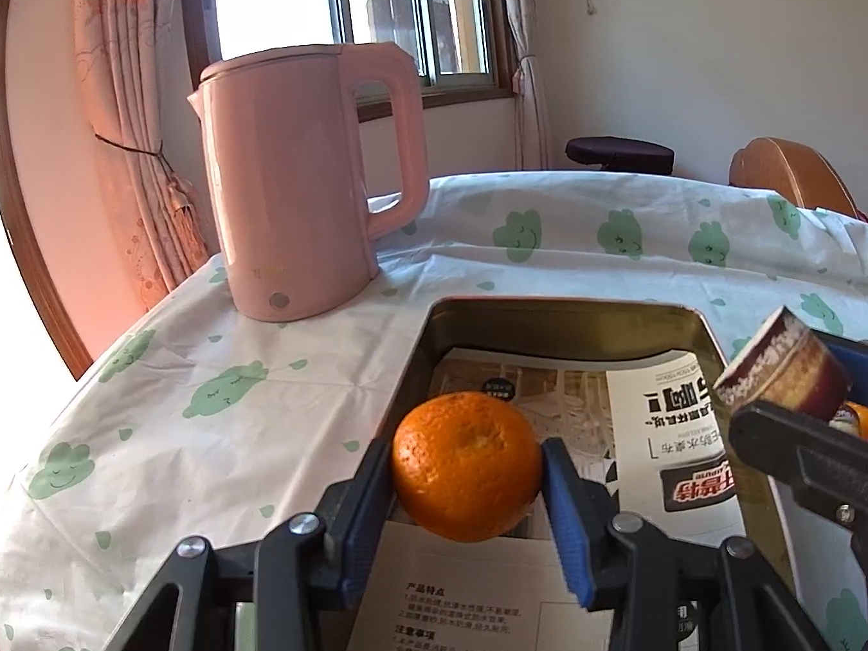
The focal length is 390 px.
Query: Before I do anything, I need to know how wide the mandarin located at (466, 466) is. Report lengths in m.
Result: ~0.041m.
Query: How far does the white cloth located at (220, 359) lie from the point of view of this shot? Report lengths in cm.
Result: ~26.1cm.
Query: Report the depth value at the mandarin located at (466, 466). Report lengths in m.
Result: ~0.099m.
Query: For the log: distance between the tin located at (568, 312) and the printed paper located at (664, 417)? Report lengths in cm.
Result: ~7.8cm.
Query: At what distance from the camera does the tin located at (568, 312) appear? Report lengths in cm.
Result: ~21.3cm.
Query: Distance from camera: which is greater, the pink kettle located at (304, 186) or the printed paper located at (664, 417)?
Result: The pink kettle.
